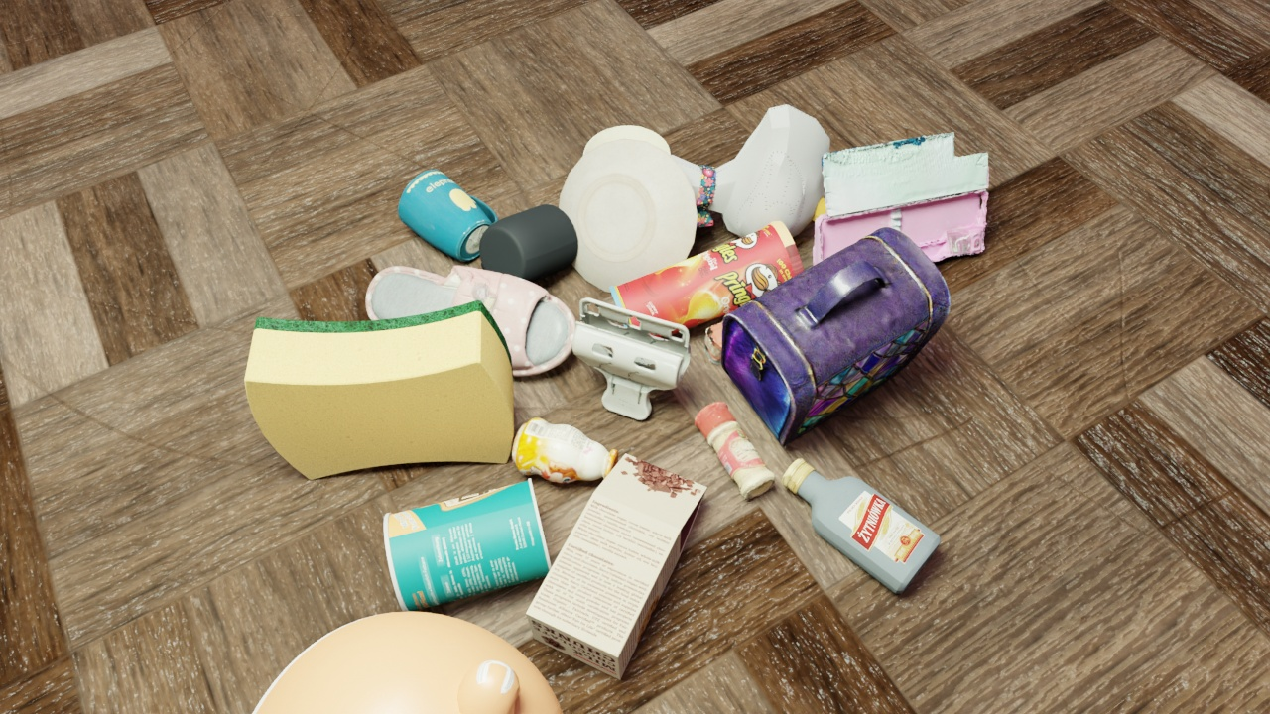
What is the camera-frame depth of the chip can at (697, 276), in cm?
106.4
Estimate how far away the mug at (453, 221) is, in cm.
117.5
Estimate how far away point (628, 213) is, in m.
1.09
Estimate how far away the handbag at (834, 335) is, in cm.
95.1
